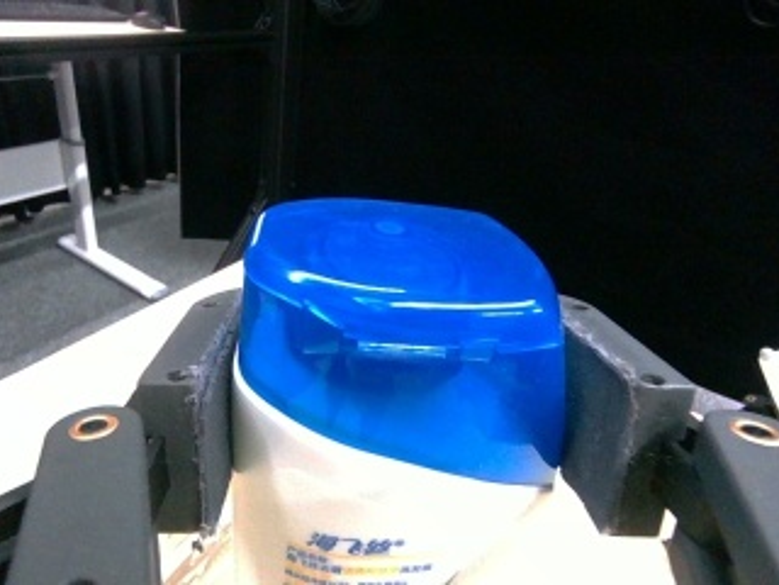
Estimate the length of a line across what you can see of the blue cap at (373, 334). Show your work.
Physical size ~ 4.6 cm
Edges: (245, 321), (560, 354)
Size in the image = sqrt((560 - 245)**2 + (354 - 321)**2) = 317 px
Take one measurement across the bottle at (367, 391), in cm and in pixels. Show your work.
Physical size ~ 4.9 cm
Edges: (234, 391), (563, 391)
Size in the image = 563 - 234 = 329 px
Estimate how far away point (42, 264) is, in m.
1.664
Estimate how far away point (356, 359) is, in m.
0.070
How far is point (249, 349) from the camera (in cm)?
7.9
